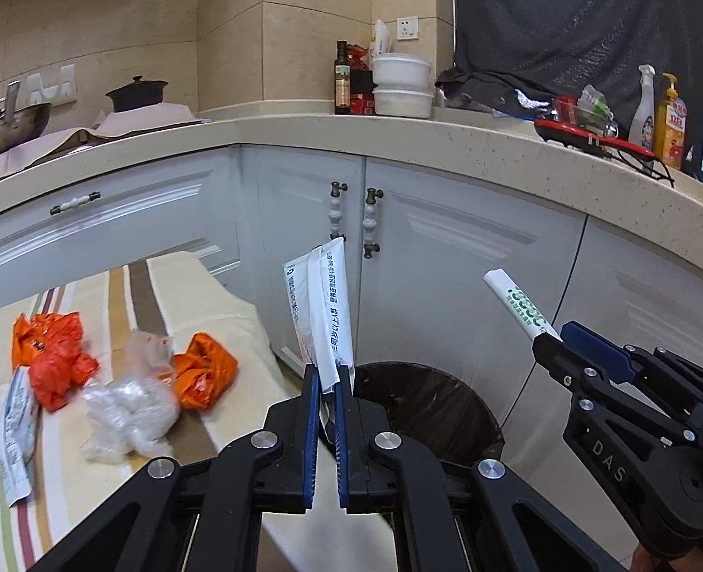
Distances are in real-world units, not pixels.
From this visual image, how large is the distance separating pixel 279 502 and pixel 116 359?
10.27 inches

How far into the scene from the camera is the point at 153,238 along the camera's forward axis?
656 mm

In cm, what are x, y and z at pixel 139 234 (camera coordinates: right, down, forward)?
(-46.9, -11.9, 62.4)

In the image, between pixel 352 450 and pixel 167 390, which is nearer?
pixel 352 450

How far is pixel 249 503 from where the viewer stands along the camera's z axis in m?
0.056

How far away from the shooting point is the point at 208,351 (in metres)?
0.213

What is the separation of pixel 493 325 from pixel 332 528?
37.6 centimetres

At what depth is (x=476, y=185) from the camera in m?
0.388

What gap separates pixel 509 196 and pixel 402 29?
34.99 inches

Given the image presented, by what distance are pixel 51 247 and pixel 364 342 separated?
698mm

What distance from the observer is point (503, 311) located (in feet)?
1.388

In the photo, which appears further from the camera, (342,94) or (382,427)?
(342,94)

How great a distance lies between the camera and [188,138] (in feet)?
2.009

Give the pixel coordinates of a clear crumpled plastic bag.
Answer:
(131,415)

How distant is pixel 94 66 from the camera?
2.267ft

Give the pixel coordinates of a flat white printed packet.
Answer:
[15, 434]

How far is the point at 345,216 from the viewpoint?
22.45 inches

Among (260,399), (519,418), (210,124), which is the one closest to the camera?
(260,399)

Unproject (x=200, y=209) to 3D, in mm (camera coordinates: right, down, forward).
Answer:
(-359, -186, 721)
